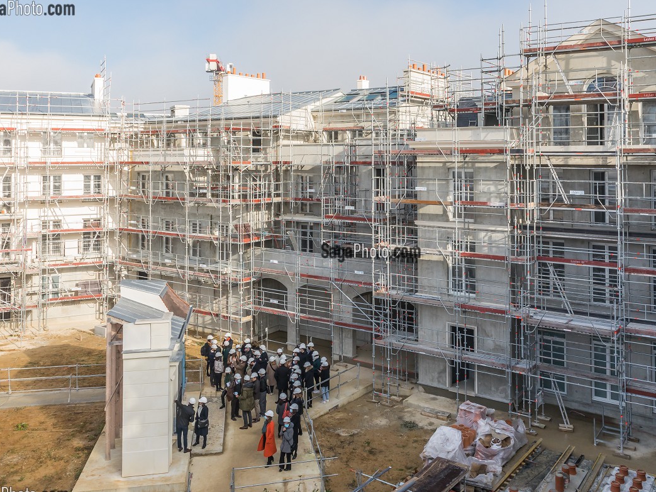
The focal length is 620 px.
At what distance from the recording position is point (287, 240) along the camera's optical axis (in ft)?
99.0

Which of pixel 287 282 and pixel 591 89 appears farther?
pixel 287 282

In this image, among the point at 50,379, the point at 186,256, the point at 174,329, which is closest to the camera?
the point at 174,329

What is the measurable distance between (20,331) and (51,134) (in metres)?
10.1

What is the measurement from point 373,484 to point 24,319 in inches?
875

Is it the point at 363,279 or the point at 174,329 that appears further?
the point at 363,279

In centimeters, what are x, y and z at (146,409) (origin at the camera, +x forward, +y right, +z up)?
(1566, -448, -406)

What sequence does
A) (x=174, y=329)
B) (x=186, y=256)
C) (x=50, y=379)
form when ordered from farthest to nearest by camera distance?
(x=186, y=256)
(x=50, y=379)
(x=174, y=329)

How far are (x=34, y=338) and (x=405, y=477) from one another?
22.1m

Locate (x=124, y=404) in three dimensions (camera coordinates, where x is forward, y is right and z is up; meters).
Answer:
(15.55, -4.97, -3.88)

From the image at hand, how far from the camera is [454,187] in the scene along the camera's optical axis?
21.5m

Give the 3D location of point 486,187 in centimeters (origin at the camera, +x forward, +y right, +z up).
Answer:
(2076, 538, 197)

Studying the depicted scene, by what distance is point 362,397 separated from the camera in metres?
22.4

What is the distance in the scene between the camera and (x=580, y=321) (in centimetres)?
1875

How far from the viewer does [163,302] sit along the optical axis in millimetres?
19405

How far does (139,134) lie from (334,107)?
11731 mm

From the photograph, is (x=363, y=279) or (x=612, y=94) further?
(x=363, y=279)

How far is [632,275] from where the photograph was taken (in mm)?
19150

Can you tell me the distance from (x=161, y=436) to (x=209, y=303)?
49.2ft

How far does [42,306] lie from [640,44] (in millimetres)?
29656

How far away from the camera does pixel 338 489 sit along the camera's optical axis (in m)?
15.8

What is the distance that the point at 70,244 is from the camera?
3412 centimetres

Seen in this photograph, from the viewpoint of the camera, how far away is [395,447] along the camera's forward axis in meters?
18.2
